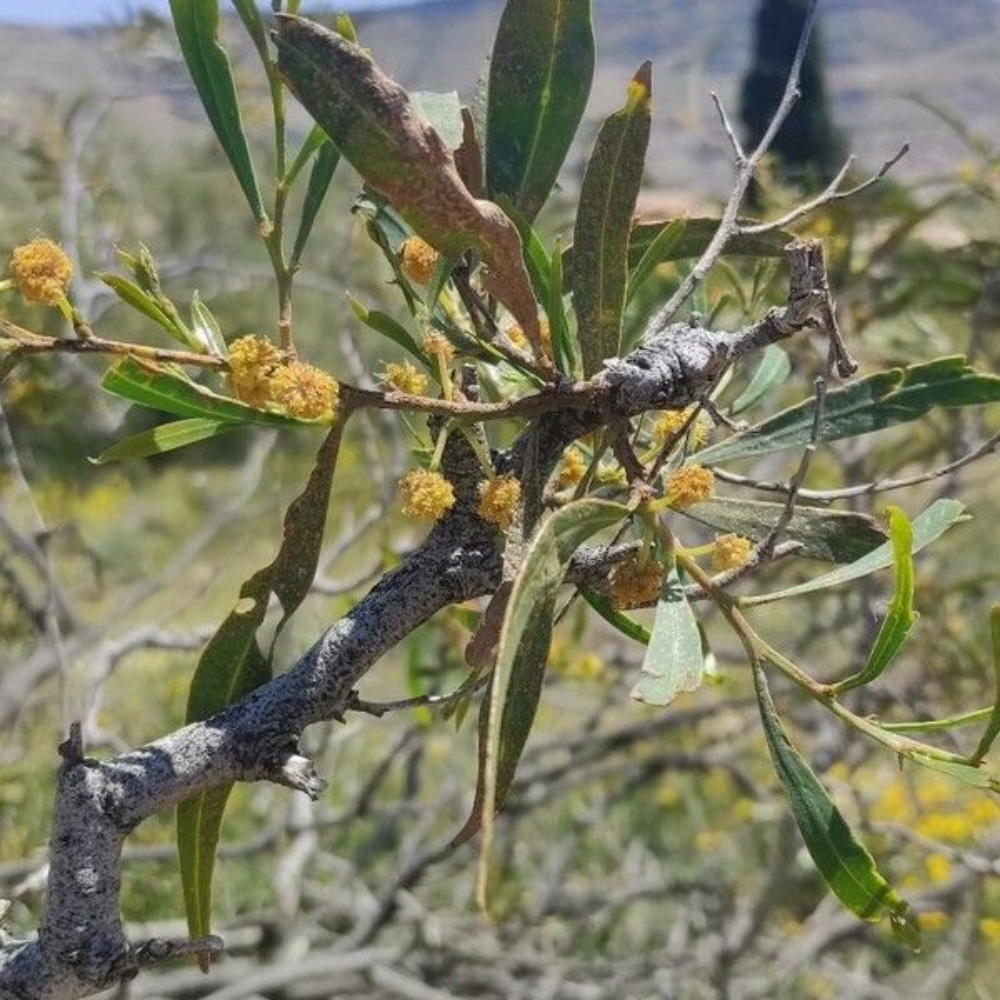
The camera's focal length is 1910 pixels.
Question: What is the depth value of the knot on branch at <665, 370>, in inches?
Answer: 13.1 inches

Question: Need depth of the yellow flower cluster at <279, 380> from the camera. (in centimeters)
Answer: 32.8 centimeters

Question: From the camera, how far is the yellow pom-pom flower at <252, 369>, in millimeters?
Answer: 330 millimeters

